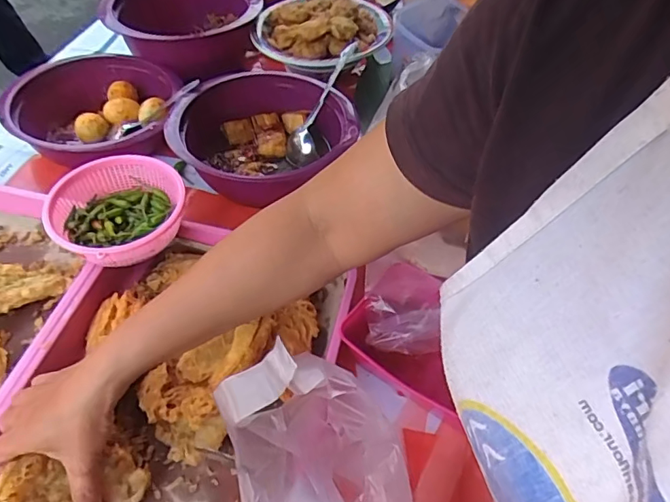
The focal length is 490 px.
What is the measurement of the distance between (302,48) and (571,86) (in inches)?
22.69

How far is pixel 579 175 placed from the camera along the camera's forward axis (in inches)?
7.82

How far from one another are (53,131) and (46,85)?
0.069 m

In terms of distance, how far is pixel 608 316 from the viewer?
0.195 m

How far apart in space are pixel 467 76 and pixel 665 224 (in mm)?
113

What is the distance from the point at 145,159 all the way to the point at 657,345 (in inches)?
20.58

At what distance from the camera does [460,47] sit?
24.1 centimetres

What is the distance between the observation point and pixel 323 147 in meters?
0.652

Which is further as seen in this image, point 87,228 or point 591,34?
point 87,228

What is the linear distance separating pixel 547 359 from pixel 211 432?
0.310 meters

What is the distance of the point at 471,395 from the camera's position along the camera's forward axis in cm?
27.8

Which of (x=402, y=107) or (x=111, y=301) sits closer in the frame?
(x=402, y=107)

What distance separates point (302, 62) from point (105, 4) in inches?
13.73

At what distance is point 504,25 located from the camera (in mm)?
215

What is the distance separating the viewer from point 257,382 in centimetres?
33.1

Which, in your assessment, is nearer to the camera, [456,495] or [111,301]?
[456,495]

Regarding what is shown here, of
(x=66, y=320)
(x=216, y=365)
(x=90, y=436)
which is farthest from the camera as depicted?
(x=66, y=320)

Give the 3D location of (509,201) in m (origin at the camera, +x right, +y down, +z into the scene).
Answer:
(0.084, -0.024, 0.236)

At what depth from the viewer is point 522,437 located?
0.248 m

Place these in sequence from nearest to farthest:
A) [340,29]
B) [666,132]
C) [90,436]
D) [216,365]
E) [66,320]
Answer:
1. [666,132]
2. [90,436]
3. [216,365]
4. [66,320]
5. [340,29]

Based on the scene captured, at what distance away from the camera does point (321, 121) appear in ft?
2.150

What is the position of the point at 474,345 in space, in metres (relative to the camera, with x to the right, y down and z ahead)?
(0.077, 0.052, 0.272)

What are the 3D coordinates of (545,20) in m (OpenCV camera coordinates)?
(0.083, -0.091, 0.194)
